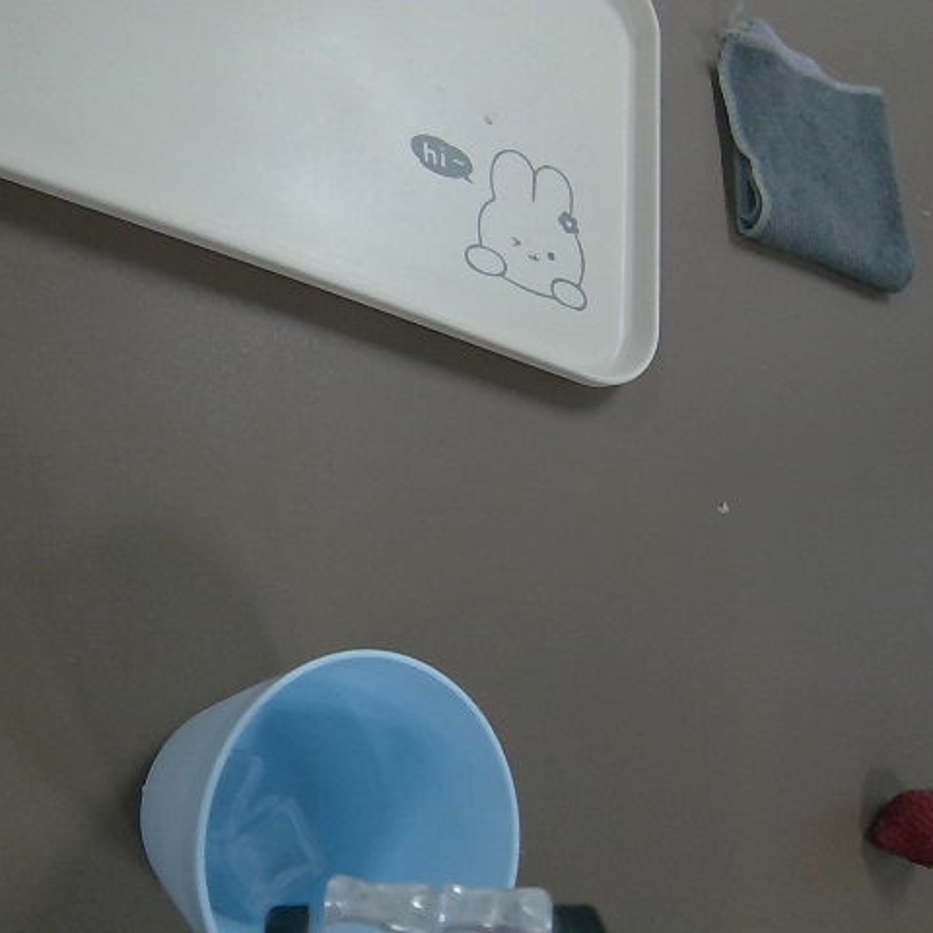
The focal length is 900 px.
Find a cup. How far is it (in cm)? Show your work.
Pixel: (352, 766)
Edges: (140, 821), (501, 755)
Size in pixels = √((501 - 140)² + (821 - 755)²) = 367 px
Physical size ≈ 9.5 cm
Distance = focal length · physical size / size in pixels = 900 · 9.5 / 367 = 23.3 cm
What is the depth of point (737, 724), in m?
0.359
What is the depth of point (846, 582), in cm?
41.1
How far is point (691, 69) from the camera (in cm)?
44.9
